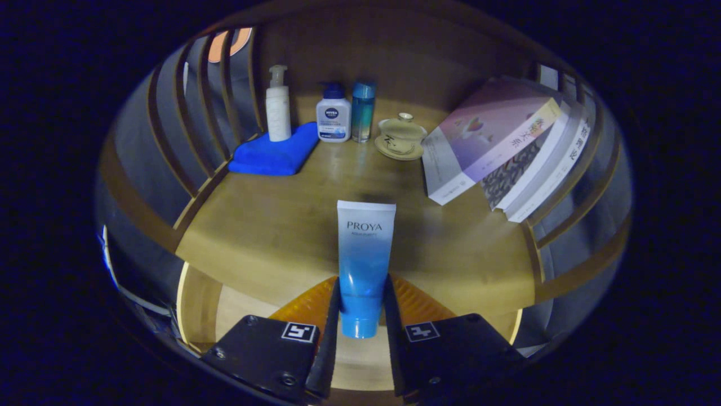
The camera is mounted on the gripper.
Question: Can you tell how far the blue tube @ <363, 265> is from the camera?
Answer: 12.3 centimeters.

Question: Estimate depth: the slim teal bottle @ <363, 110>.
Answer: 27.3 centimeters.

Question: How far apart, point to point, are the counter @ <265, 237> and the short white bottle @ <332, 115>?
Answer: 24.0 centimeters.

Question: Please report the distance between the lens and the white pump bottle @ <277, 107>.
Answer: 25.4 centimeters.

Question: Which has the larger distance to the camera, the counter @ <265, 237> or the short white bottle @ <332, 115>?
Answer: The short white bottle.

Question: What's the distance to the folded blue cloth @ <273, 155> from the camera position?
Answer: 24.8 centimeters.

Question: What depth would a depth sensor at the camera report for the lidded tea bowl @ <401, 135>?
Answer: 25.0 centimeters.

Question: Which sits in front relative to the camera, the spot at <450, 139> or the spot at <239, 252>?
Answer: The spot at <239, 252>.

